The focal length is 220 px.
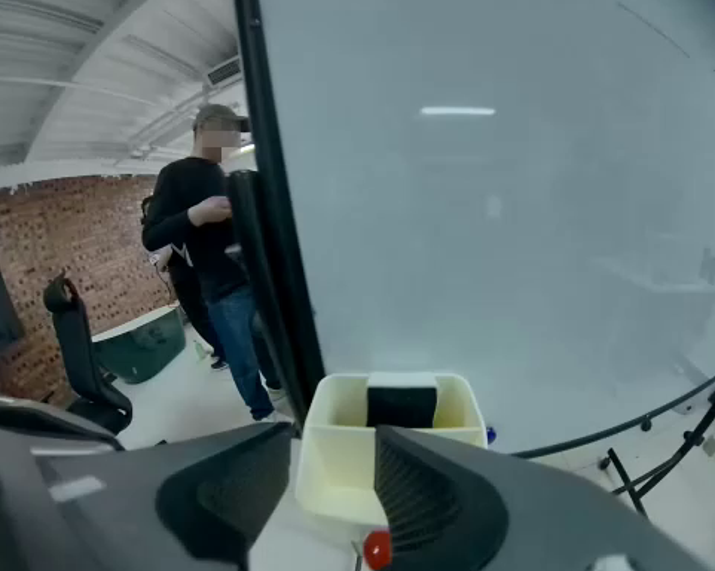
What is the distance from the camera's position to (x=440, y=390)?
0.162m

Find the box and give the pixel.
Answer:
(342,460)

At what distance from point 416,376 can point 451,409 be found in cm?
4.3

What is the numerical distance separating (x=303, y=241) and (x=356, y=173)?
51 mm

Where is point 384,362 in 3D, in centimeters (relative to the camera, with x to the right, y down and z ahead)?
(2.1, 5.8, 16.4)

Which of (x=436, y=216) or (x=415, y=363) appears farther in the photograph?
(x=415, y=363)

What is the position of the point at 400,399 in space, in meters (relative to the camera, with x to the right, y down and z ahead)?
(0.035, 0.086, 0.159)

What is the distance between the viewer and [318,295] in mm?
150

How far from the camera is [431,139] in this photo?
0.114 m

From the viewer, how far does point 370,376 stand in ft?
0.540

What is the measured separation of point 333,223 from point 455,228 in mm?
72

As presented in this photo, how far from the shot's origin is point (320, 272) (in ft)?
0.476

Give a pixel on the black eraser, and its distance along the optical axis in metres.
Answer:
(402,403), 0.159 metres

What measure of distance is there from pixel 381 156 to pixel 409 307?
9.3 centimetres

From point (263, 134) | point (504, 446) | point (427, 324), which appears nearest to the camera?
point (263, 134)

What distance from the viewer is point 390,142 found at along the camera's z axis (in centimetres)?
11.7

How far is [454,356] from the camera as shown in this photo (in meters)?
0.158

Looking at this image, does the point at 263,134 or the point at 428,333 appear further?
the point at 428,333

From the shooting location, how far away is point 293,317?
152 mm
